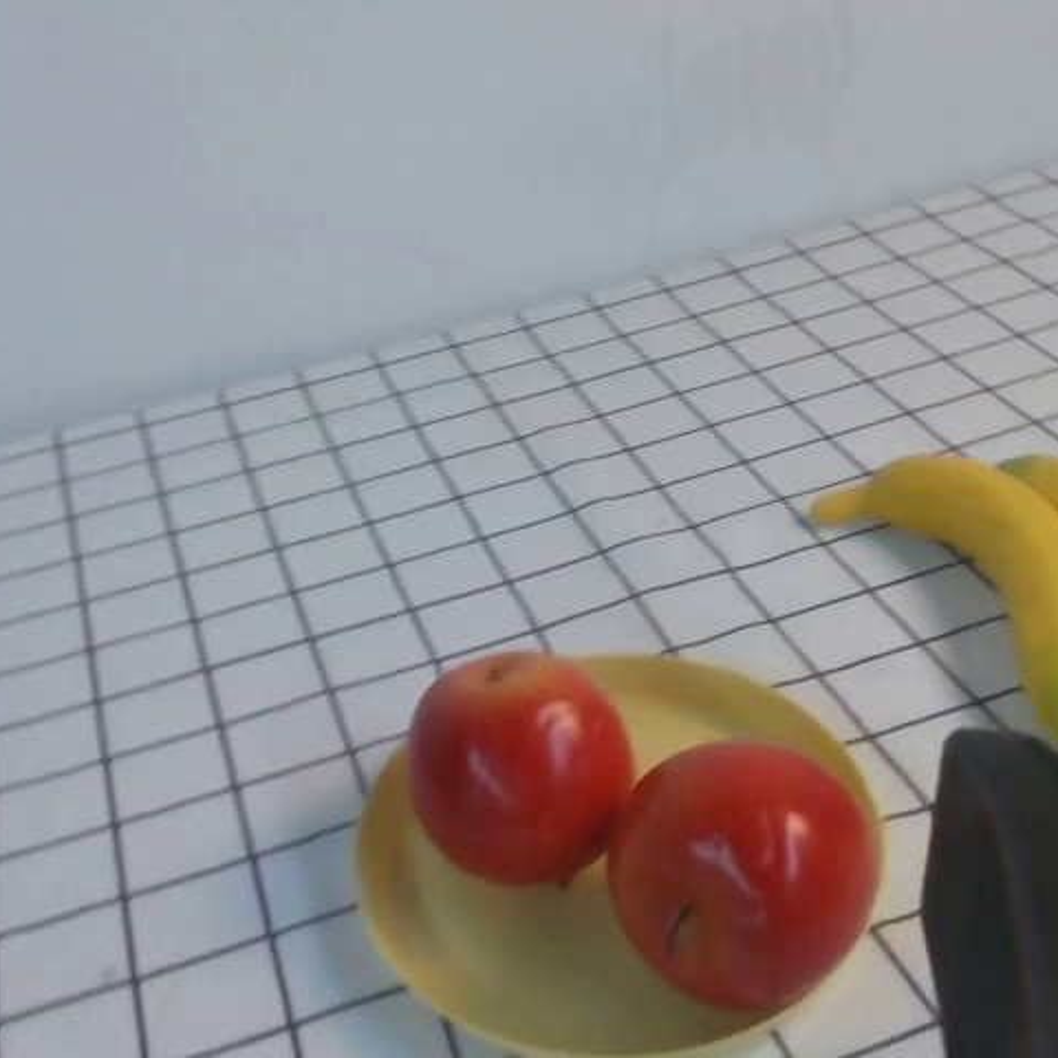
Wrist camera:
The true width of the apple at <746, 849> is 7.6 cm.
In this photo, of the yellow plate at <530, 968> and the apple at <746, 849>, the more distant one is the yellow plate.
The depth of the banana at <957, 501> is 56.8 cm.
